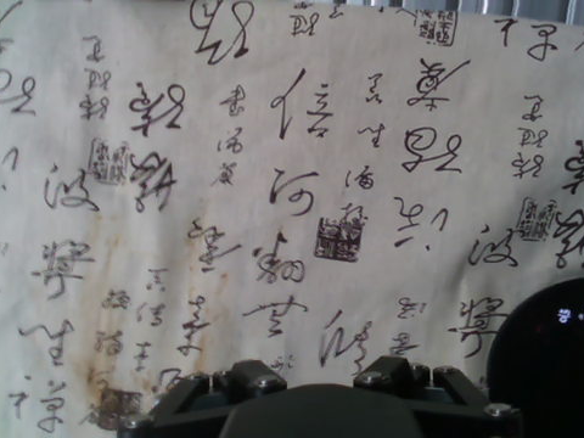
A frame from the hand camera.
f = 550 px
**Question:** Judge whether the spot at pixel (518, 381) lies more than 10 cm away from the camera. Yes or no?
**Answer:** yes

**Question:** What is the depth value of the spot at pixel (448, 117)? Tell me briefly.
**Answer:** I'd estimate 37.7 cm.

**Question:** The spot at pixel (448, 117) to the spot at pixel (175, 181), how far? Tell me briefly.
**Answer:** ~19.8 cm

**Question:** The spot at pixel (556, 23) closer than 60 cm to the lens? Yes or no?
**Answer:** yes

